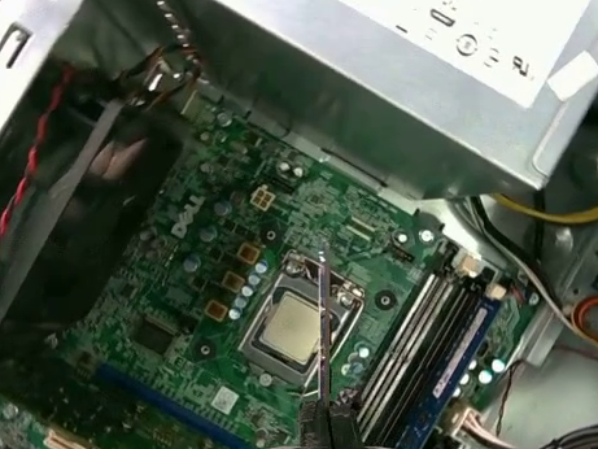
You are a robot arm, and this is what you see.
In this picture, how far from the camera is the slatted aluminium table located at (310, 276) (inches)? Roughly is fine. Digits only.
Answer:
not in this picture
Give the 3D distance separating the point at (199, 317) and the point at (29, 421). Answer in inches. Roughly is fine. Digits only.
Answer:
4
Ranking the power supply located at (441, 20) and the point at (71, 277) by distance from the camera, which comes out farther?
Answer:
point at (71, 277)
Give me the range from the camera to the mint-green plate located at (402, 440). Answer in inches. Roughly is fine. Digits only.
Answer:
mint-green plate not visible
